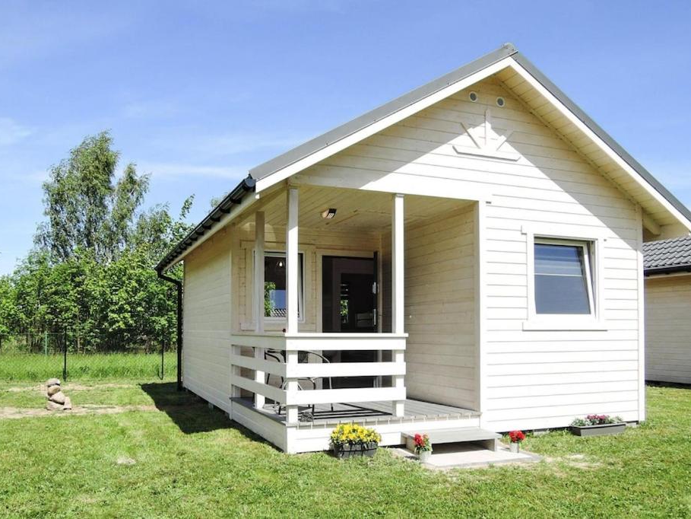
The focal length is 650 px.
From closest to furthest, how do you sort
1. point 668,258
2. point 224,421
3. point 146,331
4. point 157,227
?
point 224,421 < point 668,258 < point 146,331 < point 157,227

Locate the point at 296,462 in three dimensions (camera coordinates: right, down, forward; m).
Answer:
(-0.48, 1.98, 6.33)

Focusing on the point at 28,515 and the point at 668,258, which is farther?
the point at 668,258

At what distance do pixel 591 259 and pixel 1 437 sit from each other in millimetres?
7992

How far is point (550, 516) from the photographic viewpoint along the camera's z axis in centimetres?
494

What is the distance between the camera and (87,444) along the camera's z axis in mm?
7534

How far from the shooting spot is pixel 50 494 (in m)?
5.42

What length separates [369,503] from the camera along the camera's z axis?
5159mm

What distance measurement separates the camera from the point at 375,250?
1077cm

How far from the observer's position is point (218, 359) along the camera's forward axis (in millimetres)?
10333

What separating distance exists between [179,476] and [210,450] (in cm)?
113

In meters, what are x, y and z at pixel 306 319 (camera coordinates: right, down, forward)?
(-0.61, 0.94, 10.19)

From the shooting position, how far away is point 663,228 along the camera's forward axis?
9.62 meters

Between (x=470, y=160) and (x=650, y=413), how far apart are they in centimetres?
520

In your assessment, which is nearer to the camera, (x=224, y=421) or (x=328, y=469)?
(x=328, y=469)

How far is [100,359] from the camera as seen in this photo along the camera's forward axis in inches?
682

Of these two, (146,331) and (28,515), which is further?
(146,331)

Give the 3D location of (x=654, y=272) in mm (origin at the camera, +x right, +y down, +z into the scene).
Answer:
(6897, 296, 14556)

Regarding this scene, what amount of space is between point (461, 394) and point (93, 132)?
2774 cm

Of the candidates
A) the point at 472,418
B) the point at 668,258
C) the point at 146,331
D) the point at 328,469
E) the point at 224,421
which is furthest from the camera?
the point at 146,331

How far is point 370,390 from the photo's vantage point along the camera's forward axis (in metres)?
7.14

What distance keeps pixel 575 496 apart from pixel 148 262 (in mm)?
22031

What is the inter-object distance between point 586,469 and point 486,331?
203 centimetres
